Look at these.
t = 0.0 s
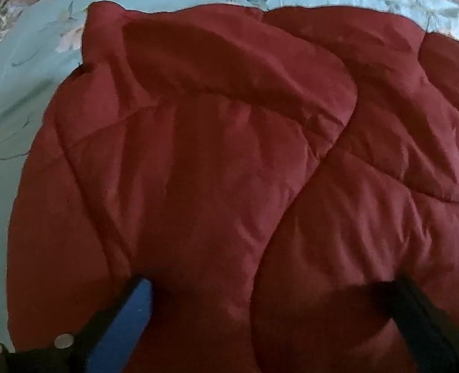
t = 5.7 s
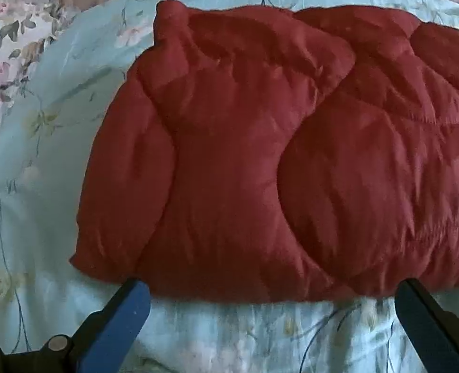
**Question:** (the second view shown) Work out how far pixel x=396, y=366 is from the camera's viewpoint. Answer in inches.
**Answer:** Approximately 6.5 inches.

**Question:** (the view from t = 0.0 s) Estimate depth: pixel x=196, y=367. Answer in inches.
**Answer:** Approximately 3.8 inches.

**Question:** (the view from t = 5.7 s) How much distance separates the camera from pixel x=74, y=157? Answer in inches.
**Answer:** Approximately 12.0 inches.

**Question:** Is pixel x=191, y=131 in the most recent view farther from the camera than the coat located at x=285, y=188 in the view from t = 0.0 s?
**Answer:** Yes.

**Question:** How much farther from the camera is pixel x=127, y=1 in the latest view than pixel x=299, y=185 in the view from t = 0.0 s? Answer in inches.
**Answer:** 13.3 inches.

